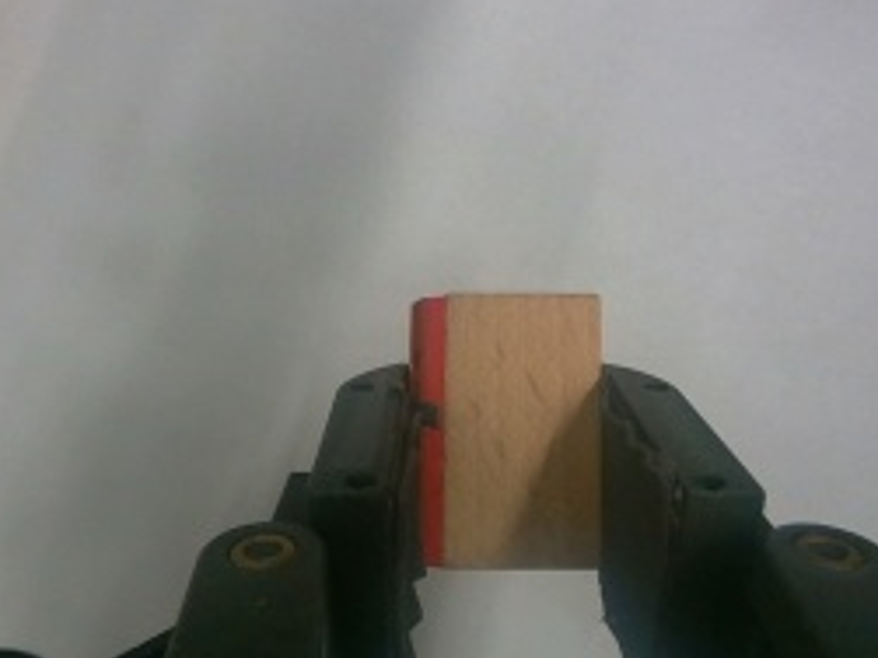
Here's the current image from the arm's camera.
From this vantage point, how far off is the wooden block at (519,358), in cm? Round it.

That's 9 cm.

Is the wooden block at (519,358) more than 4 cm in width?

Nope

